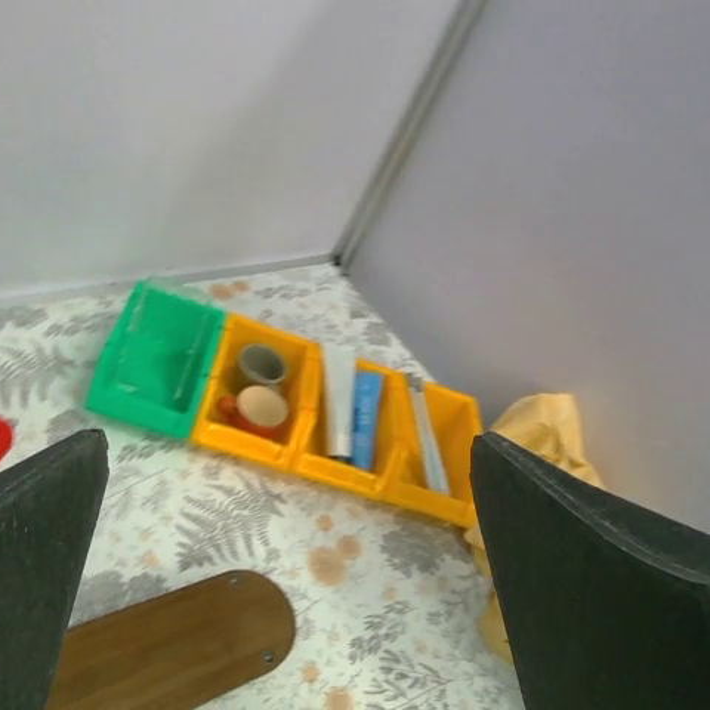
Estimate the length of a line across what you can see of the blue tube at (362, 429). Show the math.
Actual size: about 13.1 cm
Endpoints: (358, 467), (370, 371)
Apparent size = sqrt((370 - 358)^2 + (467 - 371)^2) = 97 px
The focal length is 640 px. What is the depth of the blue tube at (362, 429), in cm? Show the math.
Depth = focal length * actual size / apparent size = 640 * 13.1 / 97 = 86.4 cm
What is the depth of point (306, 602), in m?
0.663
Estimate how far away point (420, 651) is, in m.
0.671
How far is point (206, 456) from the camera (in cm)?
74.6
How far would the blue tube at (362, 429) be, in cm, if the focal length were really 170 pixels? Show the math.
Depth = focal length * actual size / apparent size = 170 * 13.1 / 97 = 23.0 cm
